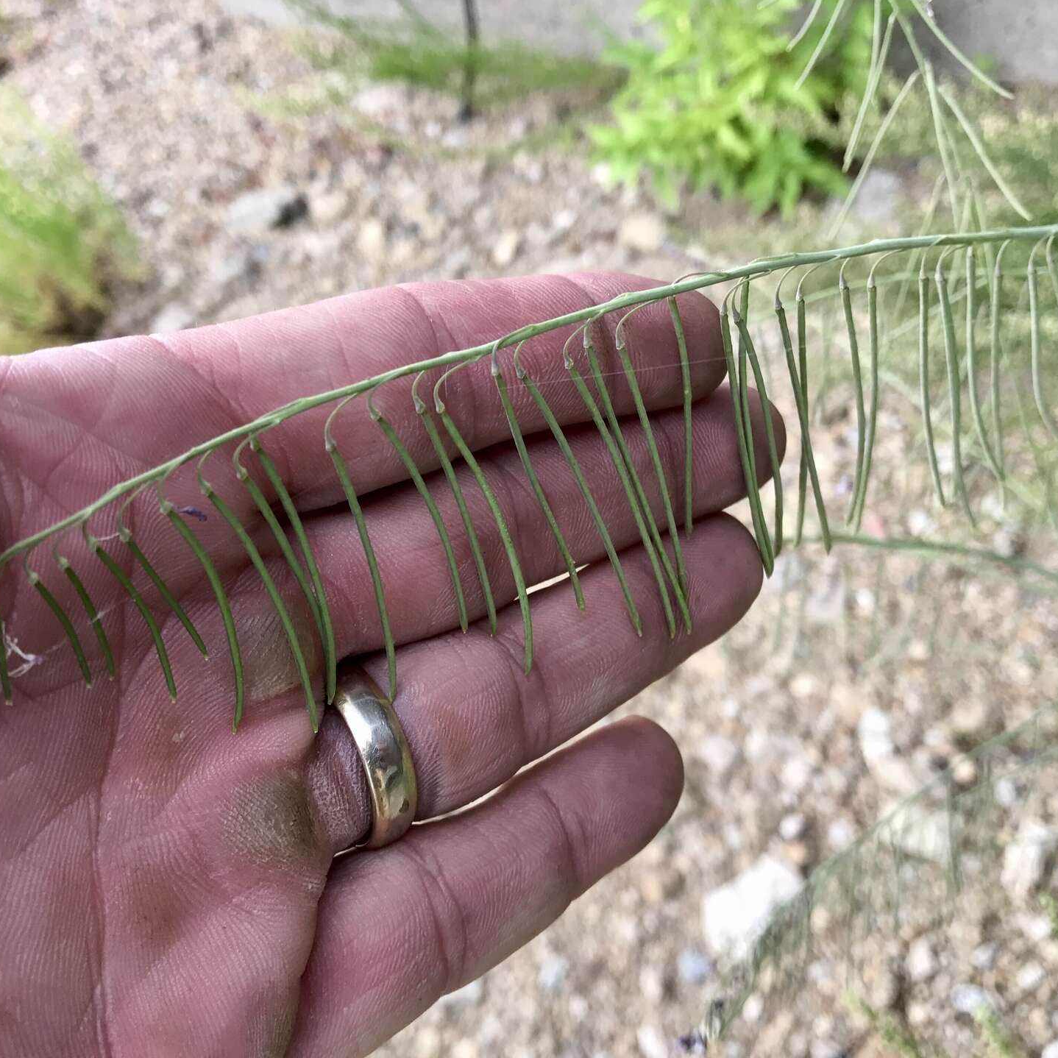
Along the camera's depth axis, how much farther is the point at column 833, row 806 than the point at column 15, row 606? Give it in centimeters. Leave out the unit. 8.8
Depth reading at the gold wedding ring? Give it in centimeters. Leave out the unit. 22.5
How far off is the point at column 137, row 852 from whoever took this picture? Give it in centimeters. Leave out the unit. 21.4
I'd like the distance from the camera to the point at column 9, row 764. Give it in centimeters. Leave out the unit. 20.9
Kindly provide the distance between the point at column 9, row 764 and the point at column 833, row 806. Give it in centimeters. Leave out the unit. 15.7
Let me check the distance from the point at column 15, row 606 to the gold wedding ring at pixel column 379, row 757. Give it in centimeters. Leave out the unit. 5.5
